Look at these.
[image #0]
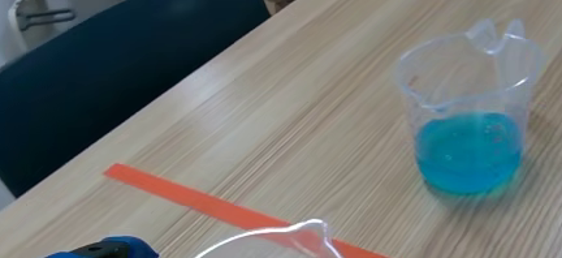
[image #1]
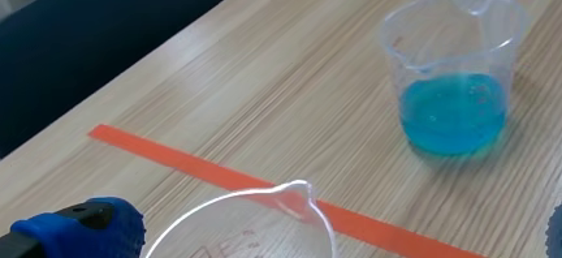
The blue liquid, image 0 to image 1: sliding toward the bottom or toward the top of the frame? toward the top
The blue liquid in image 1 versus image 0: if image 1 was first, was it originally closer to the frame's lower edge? no
